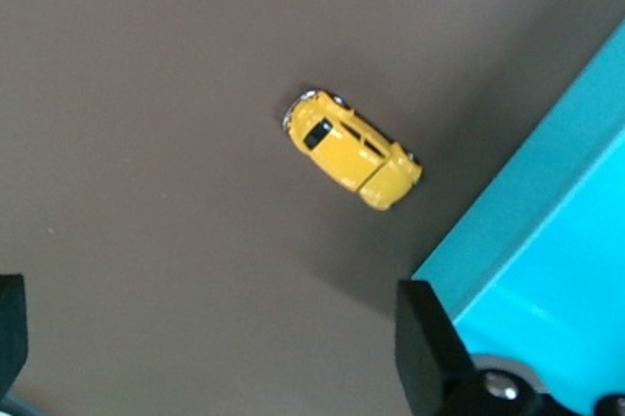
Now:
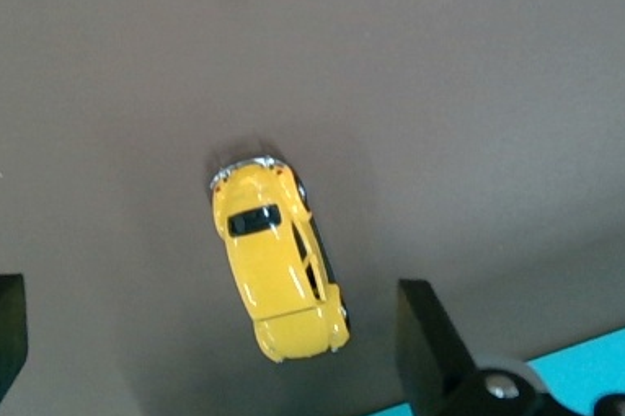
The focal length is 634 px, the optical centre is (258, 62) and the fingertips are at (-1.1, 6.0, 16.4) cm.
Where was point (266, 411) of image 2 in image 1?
[405, 243]
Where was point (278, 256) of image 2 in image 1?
[345, 147]
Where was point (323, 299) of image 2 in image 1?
[389, 155]
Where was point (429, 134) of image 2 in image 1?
[393, 20]
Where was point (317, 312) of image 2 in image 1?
[389, 165]
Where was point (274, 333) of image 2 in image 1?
[375, 192]
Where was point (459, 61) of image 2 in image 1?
out of view
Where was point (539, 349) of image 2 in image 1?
[545, 105]
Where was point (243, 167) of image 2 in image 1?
[296, 106]
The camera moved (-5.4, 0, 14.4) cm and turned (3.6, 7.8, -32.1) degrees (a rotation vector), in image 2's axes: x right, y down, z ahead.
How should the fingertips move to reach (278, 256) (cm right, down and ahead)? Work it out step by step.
Match in image 1: (345, 147)
Lens distortion: small
Corrected for the turn = (345, 147) rotated by (-3.6, -7.8, 32.1) degrees = (193, 196)
Shift in x = 193 - 278 = -85 px
Pixels from centre = 193 - 258 = -65 px
Depth = (focal length * move right - pixels from centre * move ahead) / shift = (634 * (-5.4) - (-65) * 14.4) / (-85) = (-3423.6 - (-936)) / (-85) = -2487.6 / (-85) = 29.3 cm
Right of the camera = (x - centre x) * depth / focal length = (278 - 258) * 29.3 / 634 = 0.9 cm
Down from the camera = (y - centre y) * depth / focal length = (256 - 62) * 29.3 / 634 = 9.0 cm
Offset = (right, down, depth) - fingertips = (0.9, 9.0, 29.3) - (-1.1, 6.0, 16.4) = (2.0, 3.0, 12.9) cm
If I closed now, would that point be between the fingertips? no
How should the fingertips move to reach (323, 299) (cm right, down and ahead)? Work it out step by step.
Match in image 1: (389, 155)
Lens distortion: small
Corrected for the turn = (389, 155) rotated by (-3.6, -7.8, 32.1) degrees = (227, 225)
Shift in x = 227 - 323 = -96 px
Pixels from centre = 227 - 258 = -31 px
Depth = (focal length * move right - pixels from centre * move ahead) / shift = (634 * (-5.4) - (-31) * 14.4) / (-96) = (-3423.6 - (-446.4)) / (-96) = -2977.2 / (-96) = 31.0 cm
Right of the camera = (x - centre x) * depth / focal length = (323 - 258) * 31.0 / 634 = 3.2 cm
Down from the camera = (y - centre y) * depth / focal length = (299 - 62) * 31.0 / 634 = 11.6 cm
Offset = (right, down, depth) - fingertips = (3.2, 11.6, 31.0) - (-1.1, 6.0, 16.4) = (4.3, 5.6, 14.6) cm
If I closed now, would that point be between the fingertips? no
